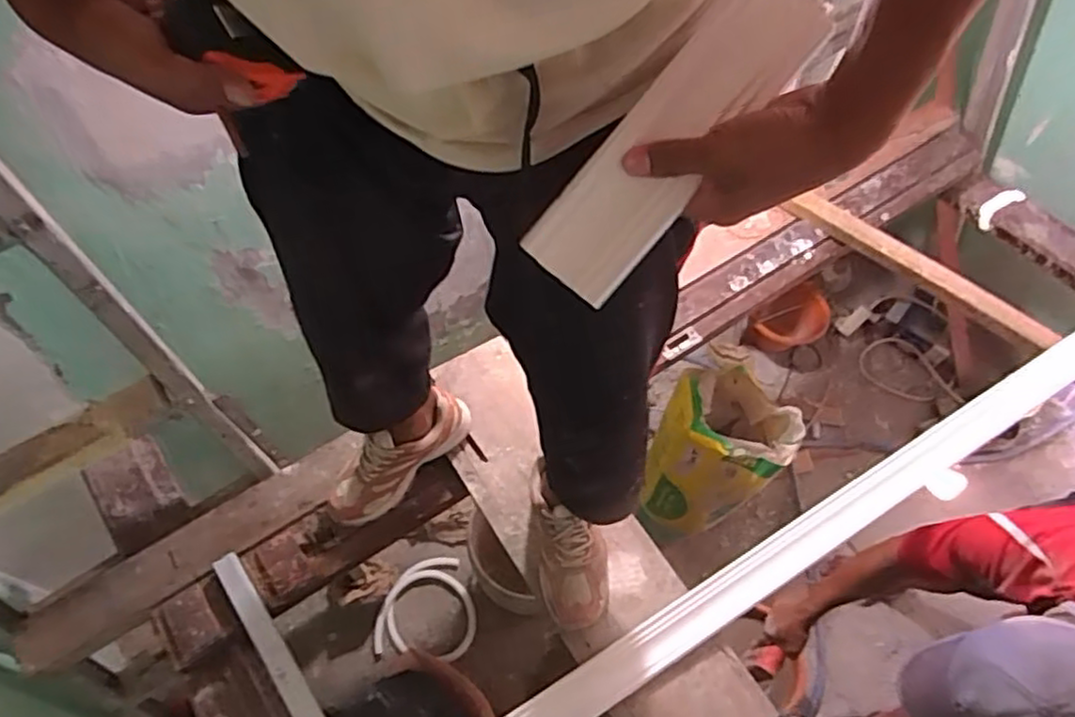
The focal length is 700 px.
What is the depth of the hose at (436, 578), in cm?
186.9
